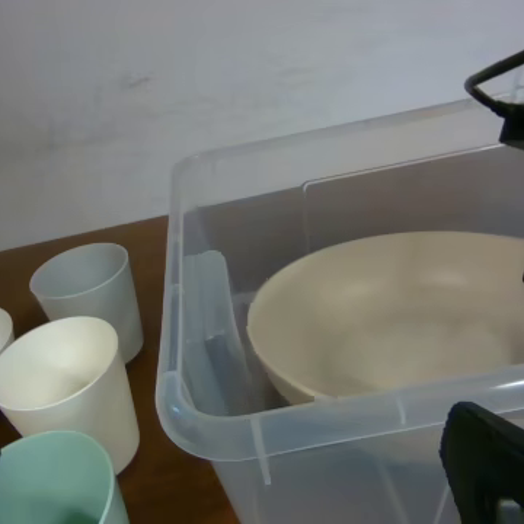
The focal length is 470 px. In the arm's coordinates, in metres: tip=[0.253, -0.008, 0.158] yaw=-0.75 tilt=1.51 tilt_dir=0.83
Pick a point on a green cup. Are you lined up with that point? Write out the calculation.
Green cup: pixel (54, 485)
Spot straight below the gripper: below the picture
Offset right in the picture ≈ -0.105 m
Offset up in the picture ≈ 0.082 m
Picture right, in the arm's axes = (cos(yaw), sin(yaw)) = (cos(-0.75), sin(-0.75)) = (0.732, -0.682)
Picture up, in the arm's axes = (-sin(yaw), cos(yaw)) = (0.682, 0.732)
Move = offset right × picture right + offset up × picture up = -0.105 × (0.732, -0.682) + 0.082 × (0.682, 0.732) = (-0.021, 0.132) m
New position = tip + move = (0.253, -0.008) + (-0.021, 0.132) = (0.232, 0.124) m
Distance to move = √((-0.021)² + 0.132²) = 0.134 m
Lined up (within 0.02 m)? 0.134 ≥ 0.02, so no
